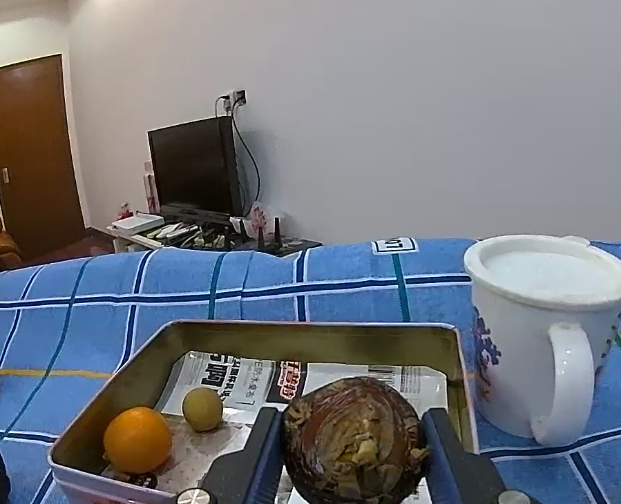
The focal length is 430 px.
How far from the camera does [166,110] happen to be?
2346 mm

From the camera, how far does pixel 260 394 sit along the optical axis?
27.2 centimetres

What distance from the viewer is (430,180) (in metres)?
1.273

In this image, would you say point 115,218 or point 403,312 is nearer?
point 403,312

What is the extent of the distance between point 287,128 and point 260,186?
319 mm

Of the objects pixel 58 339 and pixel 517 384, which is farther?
pixel 58 339

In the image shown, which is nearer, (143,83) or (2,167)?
(143,83)

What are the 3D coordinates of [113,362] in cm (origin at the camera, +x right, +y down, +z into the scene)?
(-16.9, 8.8, 32.5)

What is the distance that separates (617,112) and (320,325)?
0.998m

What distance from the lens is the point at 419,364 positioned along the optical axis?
0.268 metres

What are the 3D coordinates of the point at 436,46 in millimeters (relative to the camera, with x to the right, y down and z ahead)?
(356, -624, 1122)

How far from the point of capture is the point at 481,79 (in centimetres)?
105.9

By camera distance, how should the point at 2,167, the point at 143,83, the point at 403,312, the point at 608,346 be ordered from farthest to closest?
the point at 2,167, the point at 143,83, the point at 403,312, the point at 608,346

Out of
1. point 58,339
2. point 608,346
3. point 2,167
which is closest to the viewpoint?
point 608,346

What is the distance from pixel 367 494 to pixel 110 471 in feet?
0.610

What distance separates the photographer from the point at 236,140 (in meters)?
1.881

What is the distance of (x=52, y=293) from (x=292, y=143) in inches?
54.32

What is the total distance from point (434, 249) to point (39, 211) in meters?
4.607

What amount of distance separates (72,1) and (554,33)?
4.565 m

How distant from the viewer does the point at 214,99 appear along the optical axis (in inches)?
77.51

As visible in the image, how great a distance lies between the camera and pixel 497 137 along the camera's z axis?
107.3 cm

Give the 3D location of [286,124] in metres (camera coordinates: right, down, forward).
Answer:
(-0.103, -0.515, 1.662)

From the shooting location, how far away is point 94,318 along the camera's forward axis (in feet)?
1.166
